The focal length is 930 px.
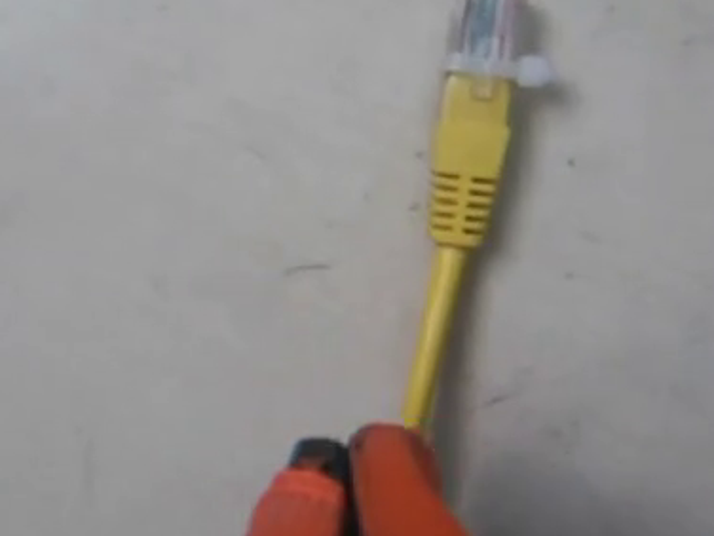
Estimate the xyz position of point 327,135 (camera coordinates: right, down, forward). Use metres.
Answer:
(-0.005, -0.022, 0.153)

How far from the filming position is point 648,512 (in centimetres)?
15.9

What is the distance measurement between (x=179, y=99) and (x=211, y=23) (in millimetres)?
13

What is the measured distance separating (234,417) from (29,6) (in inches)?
2.98

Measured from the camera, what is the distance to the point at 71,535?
6.43 inches

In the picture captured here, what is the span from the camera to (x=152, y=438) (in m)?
0.161

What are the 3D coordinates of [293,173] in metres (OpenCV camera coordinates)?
(-0.010, -0.016, 0.154)

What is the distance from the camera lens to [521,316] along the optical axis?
15.5cm

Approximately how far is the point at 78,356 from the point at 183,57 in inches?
2.10

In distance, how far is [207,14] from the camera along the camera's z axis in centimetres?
15.1

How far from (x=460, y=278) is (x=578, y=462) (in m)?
0.038

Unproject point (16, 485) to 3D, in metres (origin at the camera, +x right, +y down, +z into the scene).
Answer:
(-0.059, 0.038, 0.163)

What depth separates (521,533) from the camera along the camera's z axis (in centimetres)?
16.0

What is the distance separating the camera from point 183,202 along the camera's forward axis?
6.10 inches

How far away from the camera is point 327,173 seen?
0.503ft

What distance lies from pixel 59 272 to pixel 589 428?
93 millimetres

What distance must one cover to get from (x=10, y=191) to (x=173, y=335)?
3.6cm

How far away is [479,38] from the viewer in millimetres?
143
